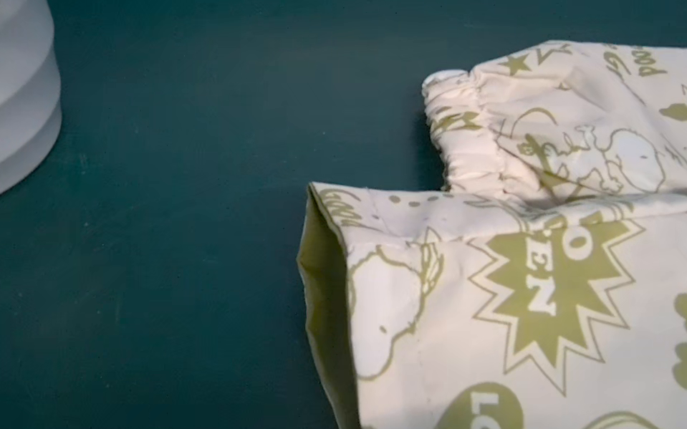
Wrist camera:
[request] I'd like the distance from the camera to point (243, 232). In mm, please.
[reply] 192 millimetres
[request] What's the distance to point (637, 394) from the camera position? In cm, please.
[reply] 13.7 centimetres
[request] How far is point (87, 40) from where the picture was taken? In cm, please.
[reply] 25.1 centimetres
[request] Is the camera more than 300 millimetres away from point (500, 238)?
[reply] No
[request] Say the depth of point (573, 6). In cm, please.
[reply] 31.1 centimetres
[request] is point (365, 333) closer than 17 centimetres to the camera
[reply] Yes
